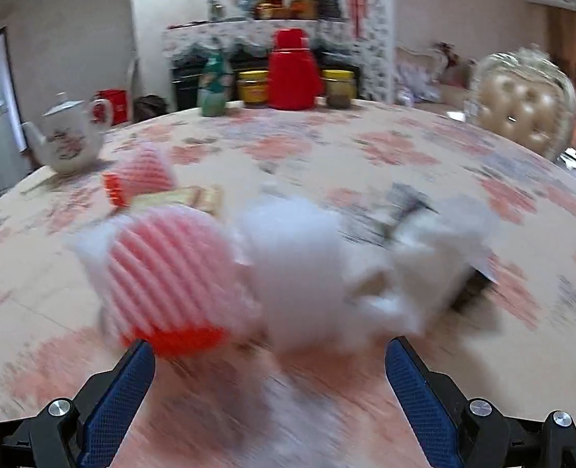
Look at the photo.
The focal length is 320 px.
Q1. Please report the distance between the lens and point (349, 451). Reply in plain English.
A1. Roughly 140 millimeters from the viewpoint.

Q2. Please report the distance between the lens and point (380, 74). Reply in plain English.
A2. Roughly 2277 millimeters from the viewpoint.

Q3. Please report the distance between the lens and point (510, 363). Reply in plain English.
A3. Roughly 176 millimeters from the viewpoint.

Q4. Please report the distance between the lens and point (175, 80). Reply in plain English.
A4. Roughly 2113 millimeters from the viewpoint.

